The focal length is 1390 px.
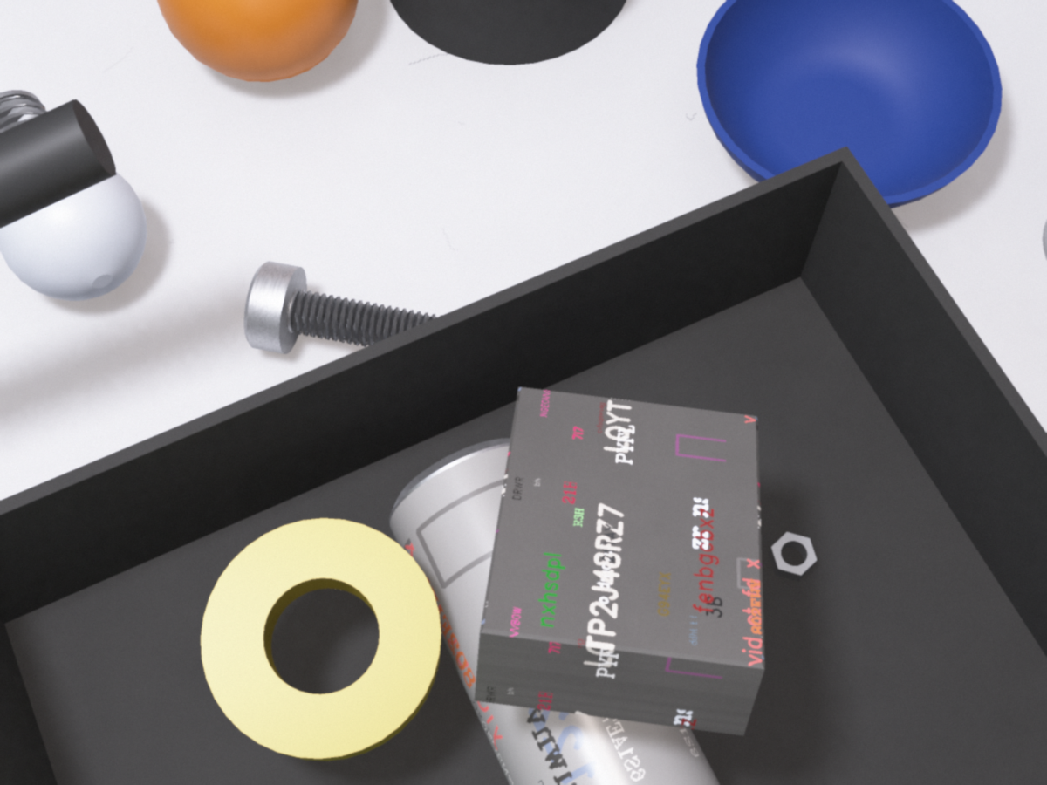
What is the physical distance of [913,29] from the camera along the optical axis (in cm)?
52.2

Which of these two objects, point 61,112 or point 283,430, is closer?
point 61,112

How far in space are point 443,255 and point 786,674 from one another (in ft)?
0.620

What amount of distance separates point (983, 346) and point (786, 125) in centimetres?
15.1

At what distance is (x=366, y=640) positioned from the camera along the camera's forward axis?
439 mm

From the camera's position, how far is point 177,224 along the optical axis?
1.665 feet

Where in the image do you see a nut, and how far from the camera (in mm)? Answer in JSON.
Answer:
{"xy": [797, 544], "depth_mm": 448}

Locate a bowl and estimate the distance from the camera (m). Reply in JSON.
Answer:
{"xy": [851, 88], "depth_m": 0.528}

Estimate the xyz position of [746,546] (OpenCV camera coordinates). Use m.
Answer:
(0.057, 0.039, 0.354)

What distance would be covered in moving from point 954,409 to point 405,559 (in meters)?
0.174

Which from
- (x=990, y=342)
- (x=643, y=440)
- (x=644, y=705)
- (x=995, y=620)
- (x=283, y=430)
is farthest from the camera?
(x=990, y=342)

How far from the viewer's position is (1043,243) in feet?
1.651

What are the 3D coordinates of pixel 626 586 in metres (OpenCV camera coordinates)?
(0.025, 0.048, 0.342)

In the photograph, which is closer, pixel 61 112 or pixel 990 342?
pixel 61 112

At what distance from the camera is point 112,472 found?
0.388m

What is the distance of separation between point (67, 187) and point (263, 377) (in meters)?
0.136

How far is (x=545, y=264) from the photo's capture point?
50.0 cm

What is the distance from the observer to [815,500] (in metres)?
0.459

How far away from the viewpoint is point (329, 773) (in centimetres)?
42.2
